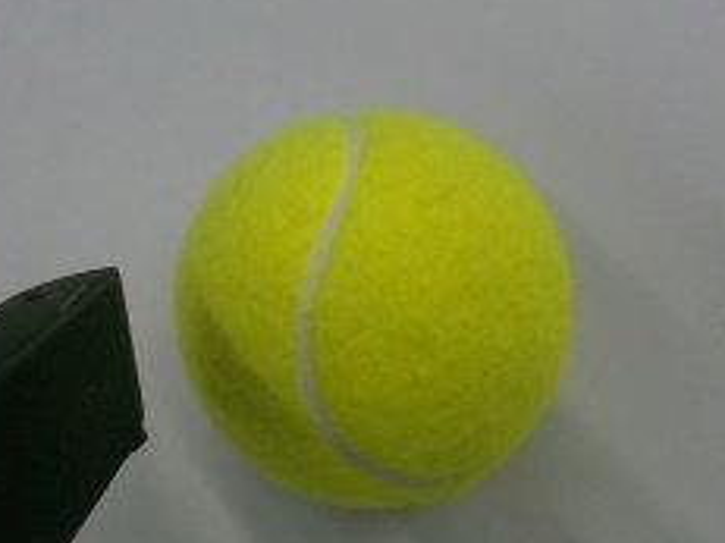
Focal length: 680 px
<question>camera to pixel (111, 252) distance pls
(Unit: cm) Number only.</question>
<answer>17.1</answer>
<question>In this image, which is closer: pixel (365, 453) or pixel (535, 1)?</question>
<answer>pixel (365, 453)</answer>
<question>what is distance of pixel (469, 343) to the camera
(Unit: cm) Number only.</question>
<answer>9.1</answer>
